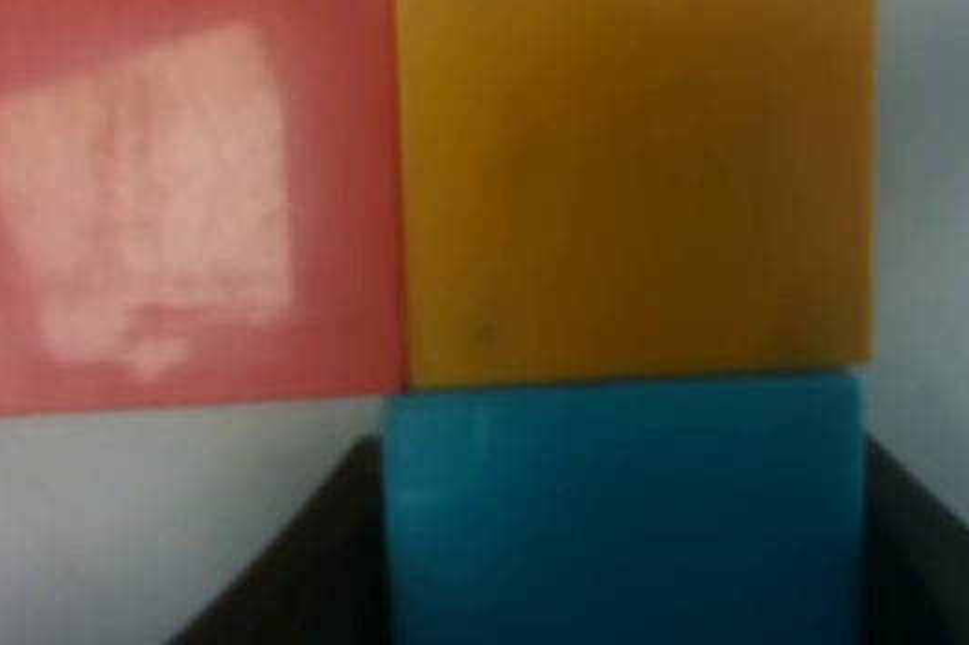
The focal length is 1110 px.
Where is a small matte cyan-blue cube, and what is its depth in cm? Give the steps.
Position in the image: (621, 507)
Endpoints: (384, 508), (863, 508)
Apparent span = 863 - 384 = 479 px
True span ≈ 4.4 cm
Depth = focal length * true span / apparent span = 1110 * 4.4 / 479 = 10.2 cm
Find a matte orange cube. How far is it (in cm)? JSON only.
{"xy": [634, 139], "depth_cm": 9.8}
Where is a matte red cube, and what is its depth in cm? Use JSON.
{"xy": [179, 148], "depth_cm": 9.6}
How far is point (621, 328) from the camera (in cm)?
10.0
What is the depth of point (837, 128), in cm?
10.1
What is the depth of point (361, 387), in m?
0.098
